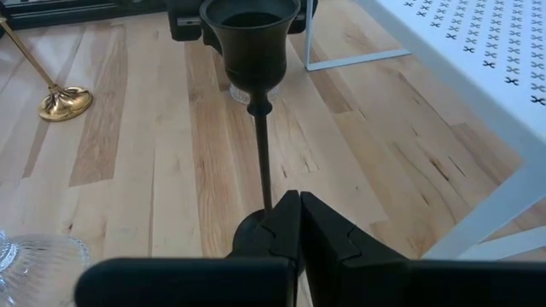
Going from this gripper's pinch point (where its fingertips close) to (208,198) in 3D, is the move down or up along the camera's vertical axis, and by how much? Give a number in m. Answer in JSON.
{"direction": "down", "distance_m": 0.024}

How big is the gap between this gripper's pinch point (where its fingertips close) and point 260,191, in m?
0.173

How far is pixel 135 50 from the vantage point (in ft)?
1.499

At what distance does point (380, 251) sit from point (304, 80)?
0.358m

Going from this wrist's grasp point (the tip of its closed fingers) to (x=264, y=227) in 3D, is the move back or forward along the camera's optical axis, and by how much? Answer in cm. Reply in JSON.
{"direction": "back", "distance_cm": 3.7}

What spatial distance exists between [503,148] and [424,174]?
4.15 inches

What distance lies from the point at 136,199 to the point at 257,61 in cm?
23.9

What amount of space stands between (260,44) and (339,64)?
358mm

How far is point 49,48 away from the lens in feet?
1.536

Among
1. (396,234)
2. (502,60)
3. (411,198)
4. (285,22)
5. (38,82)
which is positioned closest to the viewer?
(285,22)

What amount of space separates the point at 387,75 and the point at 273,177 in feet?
0.786

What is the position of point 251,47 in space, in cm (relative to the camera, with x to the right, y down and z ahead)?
(-0.7, -3.5, 8.8)

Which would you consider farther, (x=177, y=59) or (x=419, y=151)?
(x=177, y=59)

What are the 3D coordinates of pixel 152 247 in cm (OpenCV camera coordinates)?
(-10.8, 8.2, 24.5)

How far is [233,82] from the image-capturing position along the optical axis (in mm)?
104

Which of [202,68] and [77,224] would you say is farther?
[202,68]

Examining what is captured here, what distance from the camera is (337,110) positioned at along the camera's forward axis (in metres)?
0.352

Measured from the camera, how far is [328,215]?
80mm

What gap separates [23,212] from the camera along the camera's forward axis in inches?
10.61

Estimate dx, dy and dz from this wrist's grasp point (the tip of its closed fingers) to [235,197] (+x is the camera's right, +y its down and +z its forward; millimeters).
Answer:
(-49, 23, 167)

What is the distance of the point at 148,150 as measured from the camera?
0.318m

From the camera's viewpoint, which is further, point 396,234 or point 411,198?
point 411,198

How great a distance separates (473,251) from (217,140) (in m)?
0.273

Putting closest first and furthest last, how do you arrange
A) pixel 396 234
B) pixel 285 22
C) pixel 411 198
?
1. pixel 285 22
2. pixel 396 234
3. pixel 411 198

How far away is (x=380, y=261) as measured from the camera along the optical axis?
5.6 cm

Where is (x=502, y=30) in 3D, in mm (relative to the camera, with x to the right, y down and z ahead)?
(145, -80, 175)

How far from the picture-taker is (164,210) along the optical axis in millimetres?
269
